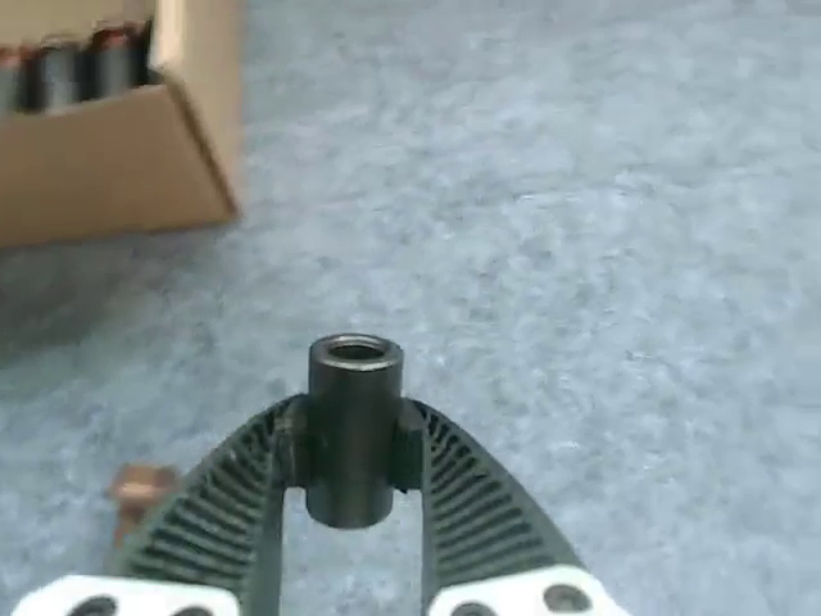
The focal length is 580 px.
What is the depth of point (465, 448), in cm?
10.7
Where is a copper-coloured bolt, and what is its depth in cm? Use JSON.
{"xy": [137, 488], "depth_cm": 15.6}
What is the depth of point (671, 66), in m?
0.220
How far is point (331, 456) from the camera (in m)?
0.112
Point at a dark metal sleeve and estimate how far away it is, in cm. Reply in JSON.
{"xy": [354, 371], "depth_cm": 10.6}
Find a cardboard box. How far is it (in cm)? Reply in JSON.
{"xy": [144, 159], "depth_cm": 15.5}
